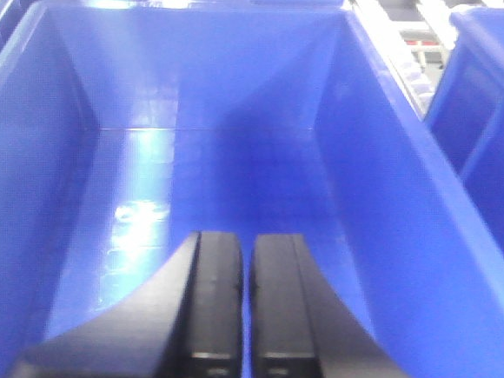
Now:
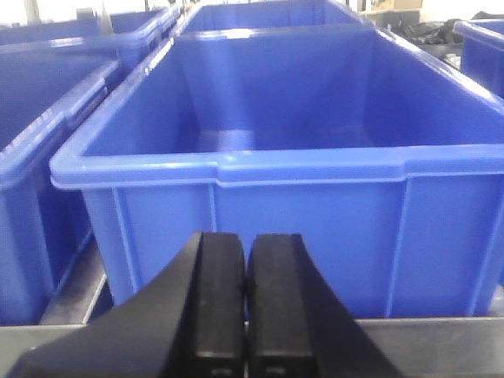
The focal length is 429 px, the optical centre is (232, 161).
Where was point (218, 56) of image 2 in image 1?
[119, 33]
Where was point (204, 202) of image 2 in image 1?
out of view
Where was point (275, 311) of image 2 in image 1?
on the gripper
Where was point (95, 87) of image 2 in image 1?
out of view
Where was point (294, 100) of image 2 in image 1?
[228, 95]
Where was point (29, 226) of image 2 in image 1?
out of view
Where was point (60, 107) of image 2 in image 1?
out of view
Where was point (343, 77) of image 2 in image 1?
[296, 71]
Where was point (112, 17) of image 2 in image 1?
out of view
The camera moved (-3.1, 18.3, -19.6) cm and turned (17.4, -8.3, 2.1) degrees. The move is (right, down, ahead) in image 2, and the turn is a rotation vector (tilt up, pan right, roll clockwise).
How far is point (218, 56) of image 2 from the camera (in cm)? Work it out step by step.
In image 1: (119, 33)
Lens distortion: small
Without the rotation = (119, 33) rotated by (-17.4, 8.3, -2.1) degrees = (185, 171)
Shift in y = 171 − 56 = 115 px
Pixels from centre = 171 − 161 = 10 px
Depth = (focal length × move down − pixels from centre × move ahead) / shift = (429 × 18.3 − 10 × (-19.6)) / 115 = (7850.7 − (-196)) / 115 = 8046.7 / 115 = 70.0 cm
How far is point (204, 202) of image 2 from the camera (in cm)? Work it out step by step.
In image 1: out of view, so can't triangulate
Estimated depth ≈ 30.3 cm
